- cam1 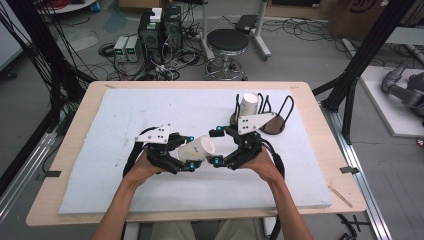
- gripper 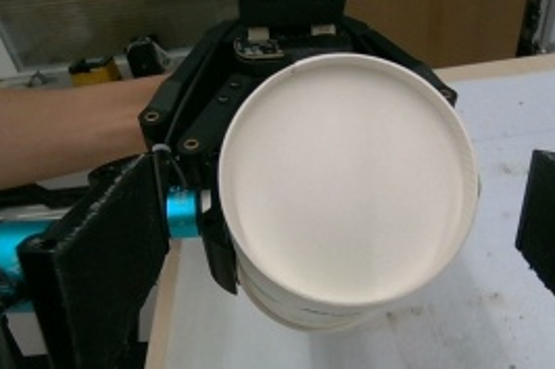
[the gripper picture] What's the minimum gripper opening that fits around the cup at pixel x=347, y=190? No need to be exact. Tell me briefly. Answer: Probably around 6 centimeters.
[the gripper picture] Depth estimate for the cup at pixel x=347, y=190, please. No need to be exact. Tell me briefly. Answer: About 10 centimeters from the camera.
